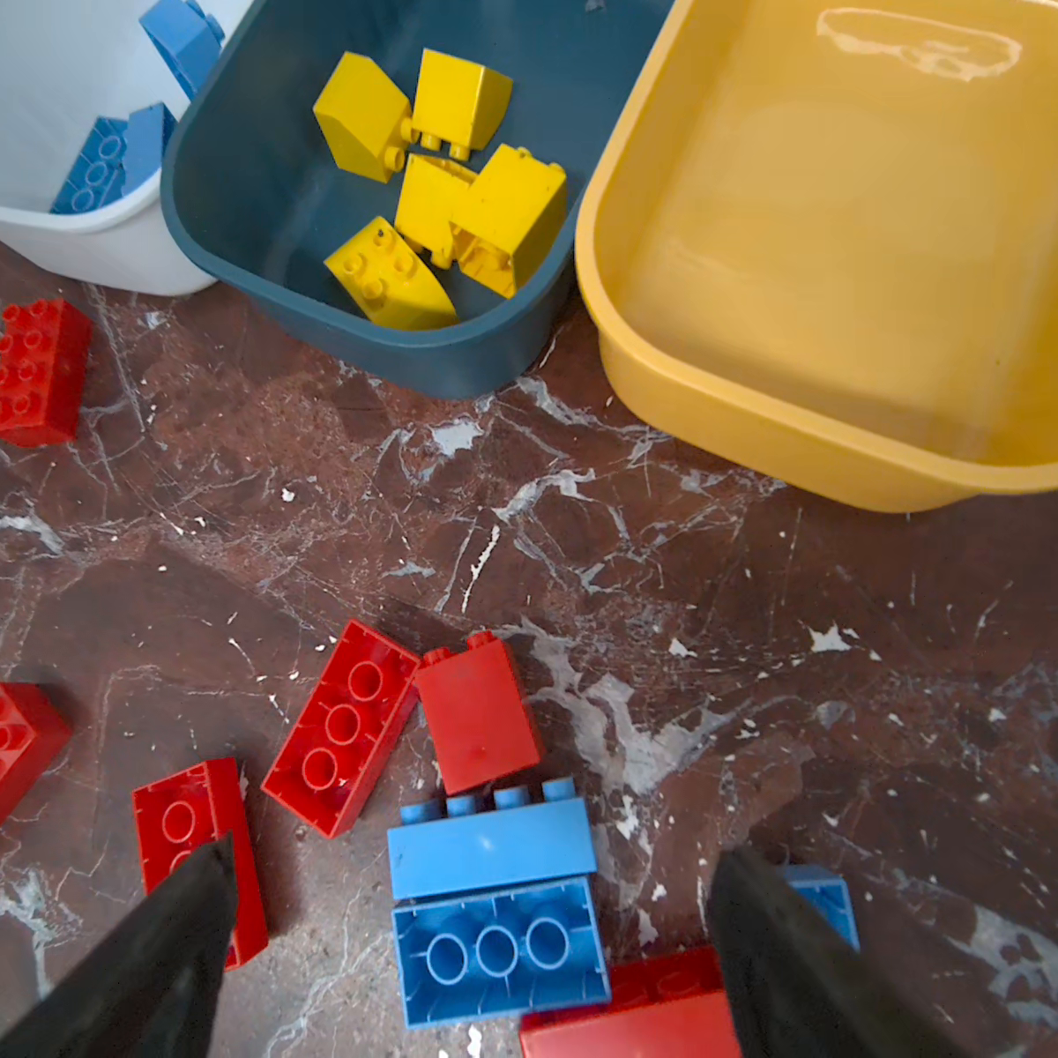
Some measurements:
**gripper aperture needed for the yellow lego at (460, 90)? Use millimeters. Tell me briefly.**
Something like 39mm.

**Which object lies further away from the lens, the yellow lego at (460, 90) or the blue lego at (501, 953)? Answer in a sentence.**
The yellow lego is more distant.

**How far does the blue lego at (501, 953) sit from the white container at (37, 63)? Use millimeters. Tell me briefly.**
Somewhere around 446mm.

